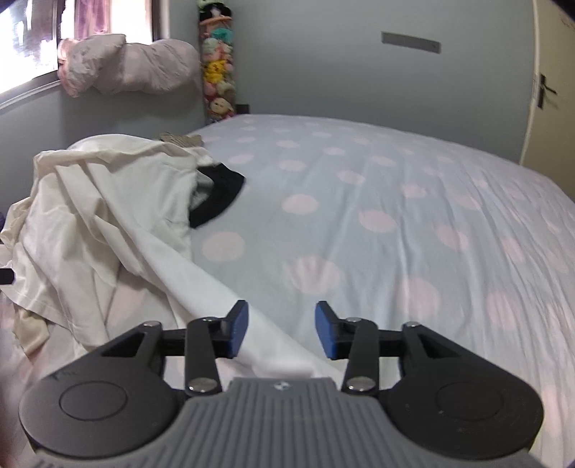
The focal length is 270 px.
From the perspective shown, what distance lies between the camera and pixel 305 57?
5.381 ft

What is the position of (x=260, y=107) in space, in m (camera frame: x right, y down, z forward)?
(-0.198, -1.103, 2.034)

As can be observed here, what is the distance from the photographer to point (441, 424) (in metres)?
0.04

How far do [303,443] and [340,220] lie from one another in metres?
0.43

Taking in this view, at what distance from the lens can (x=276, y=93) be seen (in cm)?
189.9

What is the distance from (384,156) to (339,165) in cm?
18.6

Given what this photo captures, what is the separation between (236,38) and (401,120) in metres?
1.47

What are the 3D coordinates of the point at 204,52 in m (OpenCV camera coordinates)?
(-0.634, -1.498, 1.686)

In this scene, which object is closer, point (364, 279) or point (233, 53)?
point (364, 279)

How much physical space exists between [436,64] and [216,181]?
68.47 inches

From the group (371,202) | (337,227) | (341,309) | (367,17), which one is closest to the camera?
(341,309)

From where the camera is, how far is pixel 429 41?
1.21 meters

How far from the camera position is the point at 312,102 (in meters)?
1.82

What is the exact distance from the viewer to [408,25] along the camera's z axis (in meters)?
1.22

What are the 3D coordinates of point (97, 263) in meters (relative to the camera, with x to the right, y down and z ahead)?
(-0.291, 0.036, 0.341)

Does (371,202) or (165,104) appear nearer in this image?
(371,202)

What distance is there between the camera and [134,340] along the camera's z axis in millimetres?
76

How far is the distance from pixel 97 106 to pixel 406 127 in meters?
2.02

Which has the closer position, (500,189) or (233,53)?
(500,189)

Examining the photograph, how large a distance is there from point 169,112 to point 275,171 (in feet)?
5.20

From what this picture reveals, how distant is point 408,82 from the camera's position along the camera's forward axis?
56.94 inches

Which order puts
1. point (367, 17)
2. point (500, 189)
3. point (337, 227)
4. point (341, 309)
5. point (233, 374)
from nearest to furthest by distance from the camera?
point (233, 374), point (341, 309), point (337, 227), point (500, 189), point (367, 17)

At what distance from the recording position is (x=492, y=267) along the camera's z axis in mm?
341
